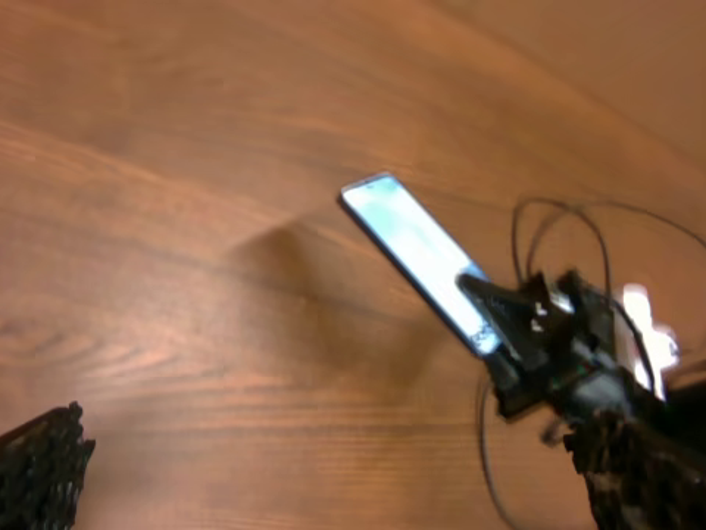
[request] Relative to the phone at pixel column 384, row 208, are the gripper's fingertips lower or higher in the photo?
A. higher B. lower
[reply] B
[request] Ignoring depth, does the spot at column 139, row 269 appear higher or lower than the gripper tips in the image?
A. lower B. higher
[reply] B
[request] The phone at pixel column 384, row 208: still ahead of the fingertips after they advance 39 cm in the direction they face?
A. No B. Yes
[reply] A
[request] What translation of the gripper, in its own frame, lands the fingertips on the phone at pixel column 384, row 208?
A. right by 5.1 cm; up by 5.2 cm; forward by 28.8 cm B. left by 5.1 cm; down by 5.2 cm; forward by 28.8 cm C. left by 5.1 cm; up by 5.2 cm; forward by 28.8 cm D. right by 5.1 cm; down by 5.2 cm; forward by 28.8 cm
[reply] D
